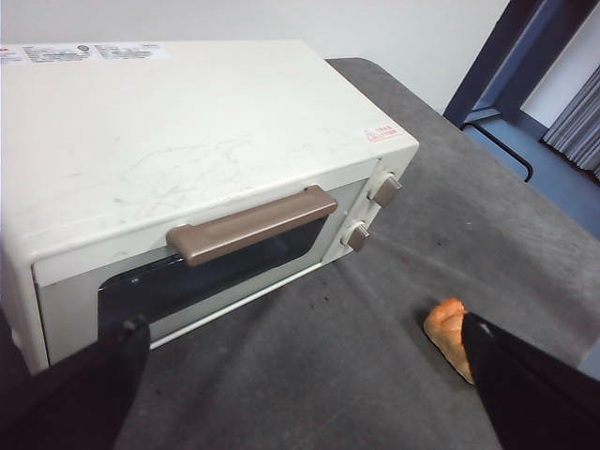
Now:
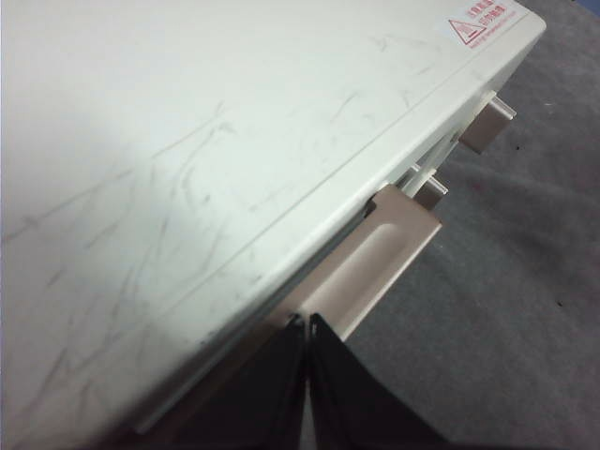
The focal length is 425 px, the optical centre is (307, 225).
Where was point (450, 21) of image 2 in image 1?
[365, 130]
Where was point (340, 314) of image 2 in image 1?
[280, 217]
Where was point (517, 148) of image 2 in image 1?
[439, 244]
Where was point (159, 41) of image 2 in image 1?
[227, 107]
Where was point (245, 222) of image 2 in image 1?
[249, 171]
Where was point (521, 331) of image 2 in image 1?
[415, 351]
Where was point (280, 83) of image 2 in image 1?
[275, 133]
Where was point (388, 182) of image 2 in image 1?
[317, 184]
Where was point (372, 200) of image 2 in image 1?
[307, 188]
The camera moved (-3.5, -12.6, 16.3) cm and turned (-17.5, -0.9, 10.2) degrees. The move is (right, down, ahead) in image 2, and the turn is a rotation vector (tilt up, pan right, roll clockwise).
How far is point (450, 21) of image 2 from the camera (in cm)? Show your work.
Same point in image 1: (365, 130)
Lens distortion: small
With the camera's turn undone = (365, 130) rotated by (17.5, 0.9, -10.2) degrees = (347, -32)
Parallax in x = 347 - 450 = -103 px
Pixels from centre = 347 - 307 = 40 px
Depth = (focal length · move right - pixels from centre · move ahead) / parallax = (425 · (-3.5) - 40 · 16.3) / (-103) = (-1487.5 - 652) / (-103) = -2139.5 / (-103) = 20.8 cm
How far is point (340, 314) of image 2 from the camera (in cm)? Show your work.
Same point in image 1: (280, 217)
Lens distortion: small
With the camera's turn undone = (280, 217) rotated by (17.5, 0.9, -10.2) degrees = (272, 88)
Parallax in y = 88 - 314 = -226 px
Pixels from centre = 88 - 225 = -137 px
Depth = (focal length · move down - pixels from centre · move ahead) / parallax = (425 · (-12.6) - (-137) · 16.3) / (-226) = (-5355 - (-2233.1)) / (-226) = -3121.9 / (-226) = 13.8 cm
